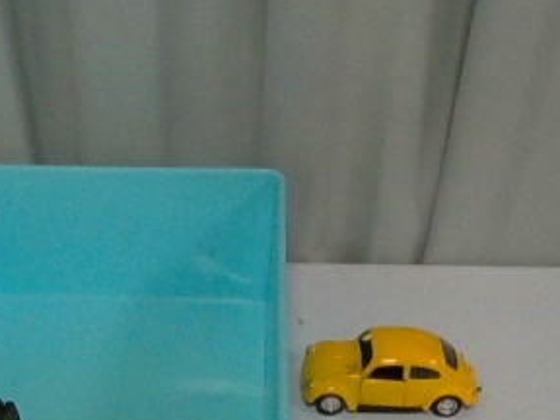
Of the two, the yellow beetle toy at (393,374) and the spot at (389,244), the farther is the spot at (389,244).
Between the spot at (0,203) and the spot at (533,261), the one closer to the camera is the spot at (0,203).
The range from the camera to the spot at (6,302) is 547 millimeters.
